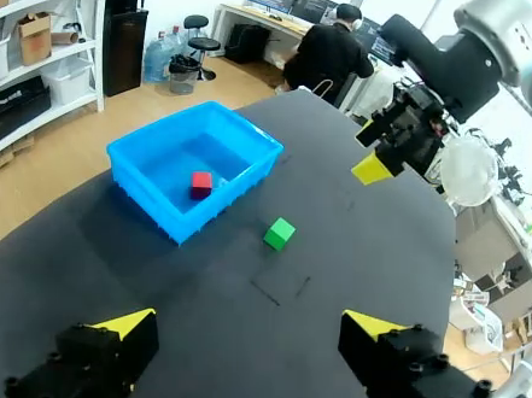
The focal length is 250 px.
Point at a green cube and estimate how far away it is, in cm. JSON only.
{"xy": [279, 233], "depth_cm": 35.3}
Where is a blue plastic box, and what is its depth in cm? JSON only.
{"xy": [145, 186], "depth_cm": 28.4}
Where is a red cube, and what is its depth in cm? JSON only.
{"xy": [203, 182], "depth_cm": 36.0}
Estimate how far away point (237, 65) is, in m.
2.490
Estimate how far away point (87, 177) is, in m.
1.169
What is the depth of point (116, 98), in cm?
161.1
